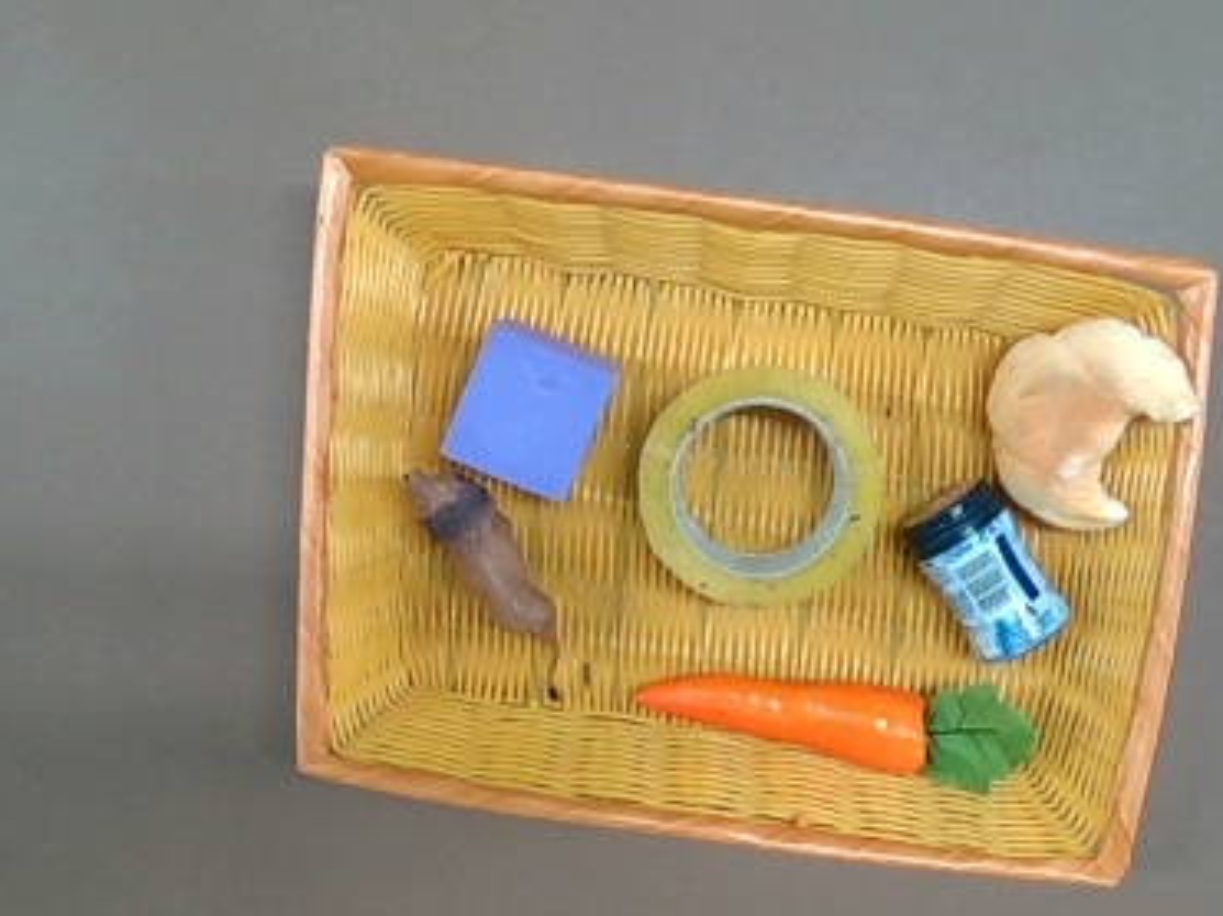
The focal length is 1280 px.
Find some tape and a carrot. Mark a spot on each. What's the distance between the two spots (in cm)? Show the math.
Tape: pixel (825, 555), depth ≈ 59.0 cm
Carrot: pixel (868, 723), depth ≈ 61.4 cm
Offset in the image plane ≈ 8.3 cm
Depth offset = 61.4 − 59.0 = 2.4 cm
Distance = √(offset in the image plane² + depth offset²) = √(8.3² + 2.4²) = 8.6 cm
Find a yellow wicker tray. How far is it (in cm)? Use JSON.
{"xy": [423, 703], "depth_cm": 63.1}
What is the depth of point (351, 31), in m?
0.598
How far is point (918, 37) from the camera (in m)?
0.592
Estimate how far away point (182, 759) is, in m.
0.659
